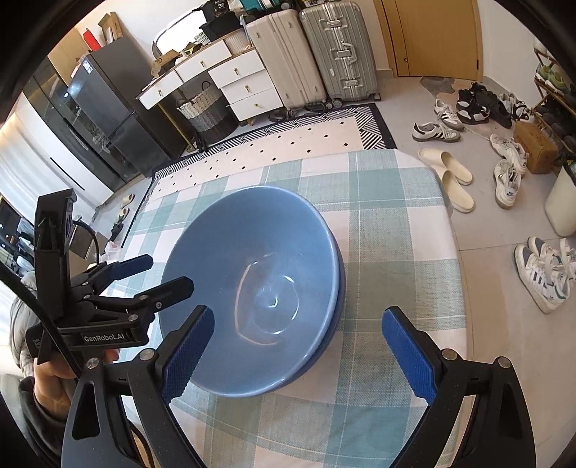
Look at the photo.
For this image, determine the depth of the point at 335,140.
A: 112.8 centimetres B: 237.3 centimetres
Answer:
A
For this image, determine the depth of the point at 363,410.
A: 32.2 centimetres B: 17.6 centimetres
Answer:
B
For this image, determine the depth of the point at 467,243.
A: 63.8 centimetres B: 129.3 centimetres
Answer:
A
